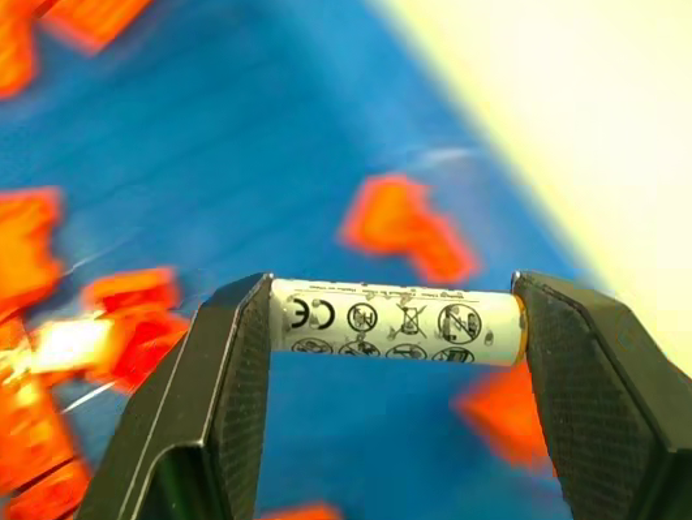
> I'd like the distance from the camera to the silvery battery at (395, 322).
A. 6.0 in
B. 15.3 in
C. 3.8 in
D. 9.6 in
C
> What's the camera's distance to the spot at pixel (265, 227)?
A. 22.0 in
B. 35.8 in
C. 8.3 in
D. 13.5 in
C
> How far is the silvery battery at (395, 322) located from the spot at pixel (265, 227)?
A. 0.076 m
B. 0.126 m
B
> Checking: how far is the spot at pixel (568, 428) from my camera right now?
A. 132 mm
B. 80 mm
B
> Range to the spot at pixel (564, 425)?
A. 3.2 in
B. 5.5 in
A
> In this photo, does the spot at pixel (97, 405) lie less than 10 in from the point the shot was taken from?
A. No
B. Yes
B
